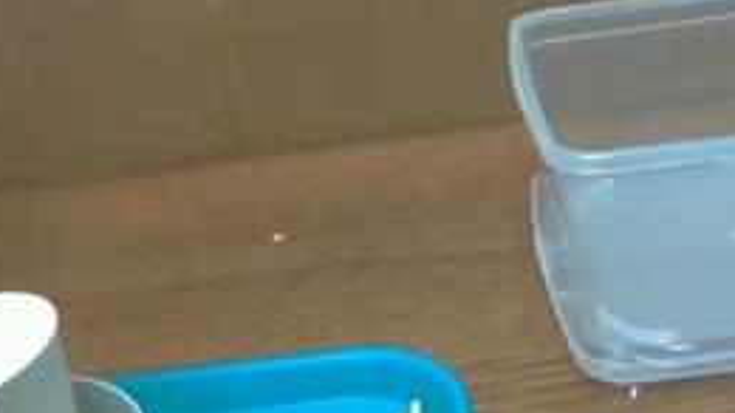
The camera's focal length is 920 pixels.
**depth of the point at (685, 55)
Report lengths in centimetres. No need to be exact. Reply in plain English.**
The point at (685, 55) lies at roughly 47 centimetres from the camera.

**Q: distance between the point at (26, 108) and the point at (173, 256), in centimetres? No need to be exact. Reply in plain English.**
Between the point at (26, 108) and the point at (173, 256), the distance is 19 centimetres.

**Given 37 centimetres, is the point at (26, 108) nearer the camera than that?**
No

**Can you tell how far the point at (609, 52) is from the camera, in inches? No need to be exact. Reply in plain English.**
In camera coordinates, the point at (609, 52) has a depth of 19 inches.

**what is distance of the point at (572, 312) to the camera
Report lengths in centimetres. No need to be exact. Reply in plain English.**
The range from the camera to the point at (572, 312) is 42 centimetres.

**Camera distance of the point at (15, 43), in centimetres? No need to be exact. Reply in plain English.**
The depth of the point at (15, 43) is 63 centimetres.

